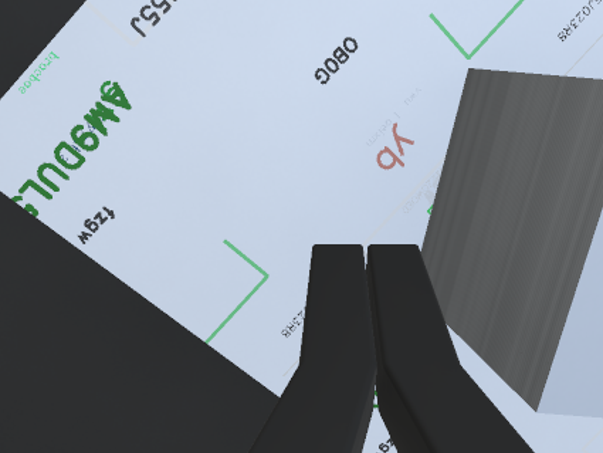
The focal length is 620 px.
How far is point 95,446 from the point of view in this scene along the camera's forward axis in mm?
172

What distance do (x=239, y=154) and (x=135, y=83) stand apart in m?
0.03

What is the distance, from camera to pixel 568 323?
9.6 cm

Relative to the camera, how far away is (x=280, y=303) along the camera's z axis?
0.467 ft

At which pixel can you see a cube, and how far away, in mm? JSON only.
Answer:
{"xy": [552, 239], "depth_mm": 101}

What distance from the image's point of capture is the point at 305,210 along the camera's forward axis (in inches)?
5.41

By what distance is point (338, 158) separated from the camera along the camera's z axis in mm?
136

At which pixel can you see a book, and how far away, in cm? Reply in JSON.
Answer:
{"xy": [305, 129], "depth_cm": 13.2}

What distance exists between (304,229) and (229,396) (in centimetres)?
6.4

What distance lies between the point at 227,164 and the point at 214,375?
0.230ft

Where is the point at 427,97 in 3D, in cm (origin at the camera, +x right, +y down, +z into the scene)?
(2.8, -2.8, 13.6)

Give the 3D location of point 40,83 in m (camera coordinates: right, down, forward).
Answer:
(-0.050, -0.028, 0.118)

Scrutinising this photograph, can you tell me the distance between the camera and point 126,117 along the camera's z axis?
0.12 m

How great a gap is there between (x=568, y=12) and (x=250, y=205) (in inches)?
3.25

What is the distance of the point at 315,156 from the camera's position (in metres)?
0.13

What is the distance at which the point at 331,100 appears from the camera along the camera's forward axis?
0.432ft
